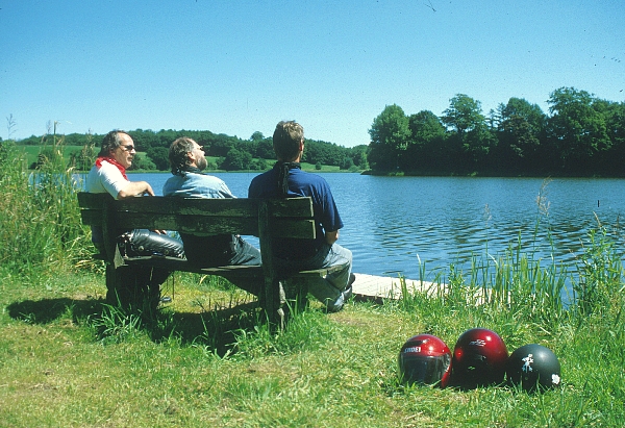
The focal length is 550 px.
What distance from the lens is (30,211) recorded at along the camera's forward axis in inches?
263

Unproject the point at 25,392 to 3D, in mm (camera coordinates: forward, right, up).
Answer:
(3158, -1635, -1015)

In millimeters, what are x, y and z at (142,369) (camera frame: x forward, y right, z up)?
(3459, -1063, -969)

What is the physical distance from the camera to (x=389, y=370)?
3451 millimetres

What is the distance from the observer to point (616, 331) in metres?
4.39

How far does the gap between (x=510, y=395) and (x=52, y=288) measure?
450 centimetres

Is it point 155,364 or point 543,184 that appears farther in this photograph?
point 543,184

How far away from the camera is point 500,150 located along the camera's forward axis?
7544cm

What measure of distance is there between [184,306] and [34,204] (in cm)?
313

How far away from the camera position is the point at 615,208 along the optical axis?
85.0ft

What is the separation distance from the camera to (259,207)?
12.7 feet

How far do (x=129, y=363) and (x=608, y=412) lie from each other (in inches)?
111

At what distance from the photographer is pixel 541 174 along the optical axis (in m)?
66.5

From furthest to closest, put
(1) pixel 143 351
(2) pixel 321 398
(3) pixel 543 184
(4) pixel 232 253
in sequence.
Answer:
(3) pixel 543 184 > (4) pixel 232 253 > (1) pixel 143 351 > (2) pixel 321 398

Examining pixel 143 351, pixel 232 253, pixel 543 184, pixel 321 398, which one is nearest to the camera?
pixel 321 398

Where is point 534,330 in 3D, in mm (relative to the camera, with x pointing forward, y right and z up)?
(4938, 1981, -1039)

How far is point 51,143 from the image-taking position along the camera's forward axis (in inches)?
315

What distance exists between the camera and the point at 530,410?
290 cm

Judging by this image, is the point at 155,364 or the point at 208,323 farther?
the point at 208,323

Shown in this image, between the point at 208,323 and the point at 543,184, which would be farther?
the point at 543,184

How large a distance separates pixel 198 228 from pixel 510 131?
7808 cm

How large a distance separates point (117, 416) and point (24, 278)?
3.76m

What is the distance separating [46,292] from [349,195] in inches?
1403
